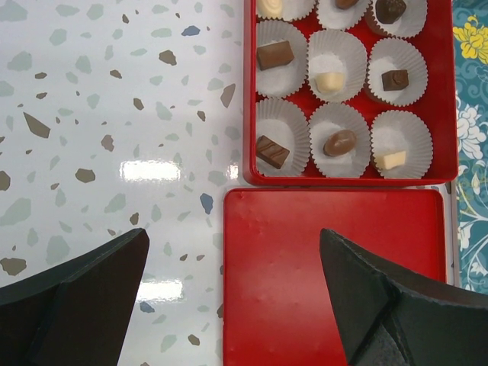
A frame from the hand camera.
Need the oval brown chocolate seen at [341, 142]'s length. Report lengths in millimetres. 37 mm
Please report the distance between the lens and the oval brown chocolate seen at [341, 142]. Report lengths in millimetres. 305 mm
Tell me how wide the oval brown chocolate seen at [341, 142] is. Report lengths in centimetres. 2.3 cm
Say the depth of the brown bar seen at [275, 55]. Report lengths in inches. 12.1 in
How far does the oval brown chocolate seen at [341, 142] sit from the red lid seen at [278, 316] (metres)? 0.191 m
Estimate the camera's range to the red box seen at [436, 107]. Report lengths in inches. 12.0 in
